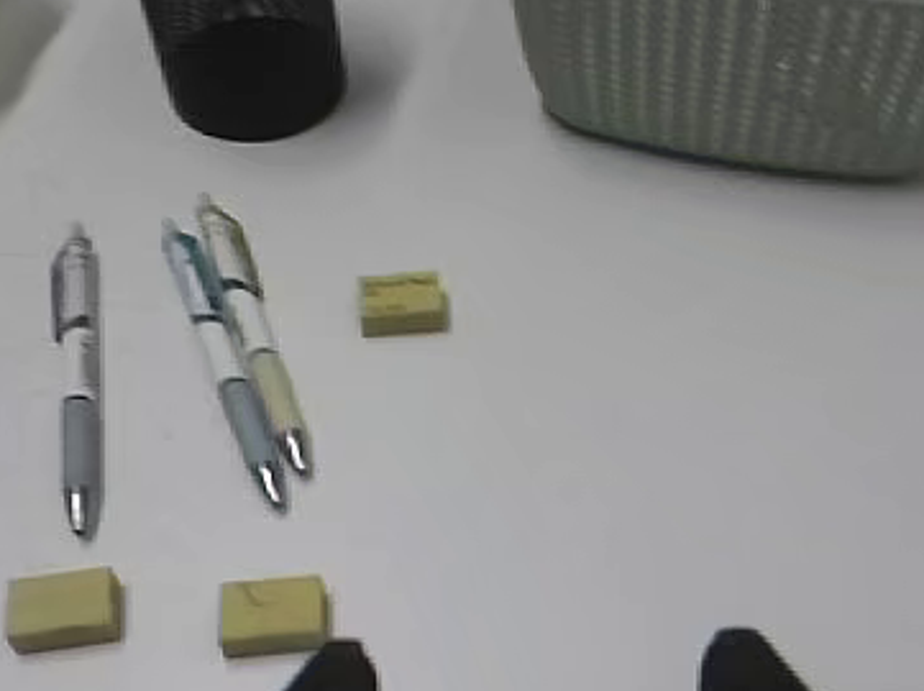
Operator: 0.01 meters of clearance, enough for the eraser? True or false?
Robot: False
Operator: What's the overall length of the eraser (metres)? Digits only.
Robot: 0.032
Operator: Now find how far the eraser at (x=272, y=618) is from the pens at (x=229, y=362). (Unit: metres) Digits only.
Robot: 0.108
